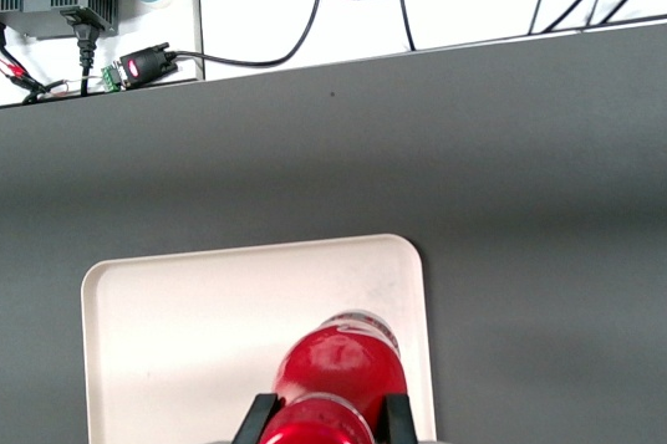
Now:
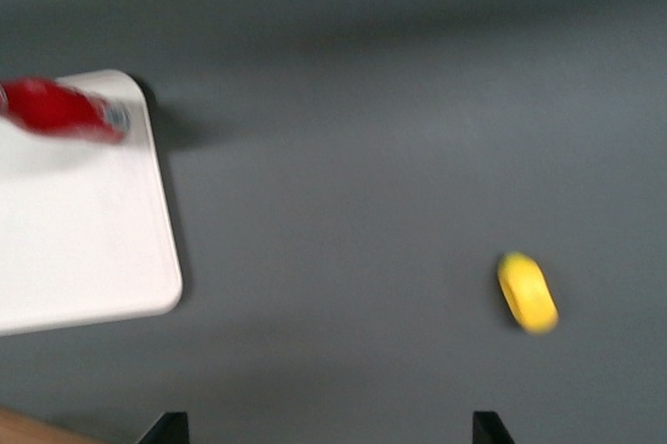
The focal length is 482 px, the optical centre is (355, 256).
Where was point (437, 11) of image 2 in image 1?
out of view
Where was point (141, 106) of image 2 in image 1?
[414, 271]
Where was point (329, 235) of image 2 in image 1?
[621, 433]
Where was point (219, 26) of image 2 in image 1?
[508, 195]
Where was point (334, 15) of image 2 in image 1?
[639, 190]
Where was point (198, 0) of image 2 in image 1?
[487, 168]
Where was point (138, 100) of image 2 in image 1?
[412, 265]
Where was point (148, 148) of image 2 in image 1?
[416, 316]
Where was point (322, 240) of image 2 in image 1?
[613, 438]
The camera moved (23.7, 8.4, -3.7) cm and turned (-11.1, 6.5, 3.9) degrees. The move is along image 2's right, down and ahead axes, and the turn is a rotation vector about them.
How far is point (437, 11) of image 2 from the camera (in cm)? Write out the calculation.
Same point in image 1: out of view, so can't triangulate
Depth ~ 50.1 cm
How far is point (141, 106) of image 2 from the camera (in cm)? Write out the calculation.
Same point in image 1: (414, 271)
Lens distortion: small
Without the rotation = (414, 271) rotated by (11.1, -6.5, -3.9) degrees = (357, 175)
Shift in x = 357 - 141 = 216 px
Pixels from centre = 357 - 355 = 2 px
Depth = (focal length * move right - pixels from centre * move ahead) / shift = (482 * 23.7 - 2 * (-3.7)) / 216 = (11423.4 - (-7.4)) / 216 = 11430.8 / 216 = 52.9 cm
